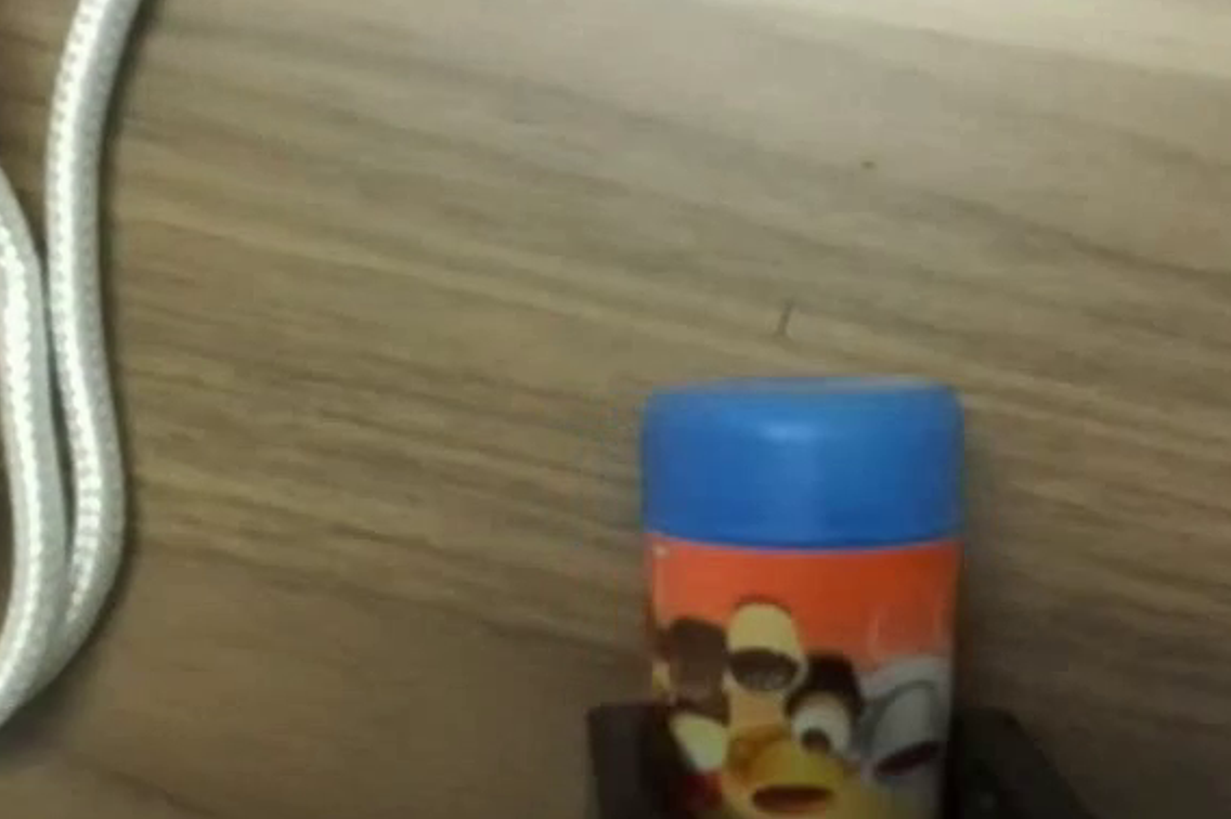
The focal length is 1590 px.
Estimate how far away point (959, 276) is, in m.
0.17
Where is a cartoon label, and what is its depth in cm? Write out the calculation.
Location: (798, 635)
Edge pixels: (670, 725), (943, 729)
Size in the image = √((943 - 670)² + (729 - 725)²) = 273 px
Real size ≈ 2.7 cm
Depth = focal length × real size / size in the image = 1590 × 2.7 / 273 = 15.7 cm
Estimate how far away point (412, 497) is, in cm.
19.1
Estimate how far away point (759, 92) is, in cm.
17.4
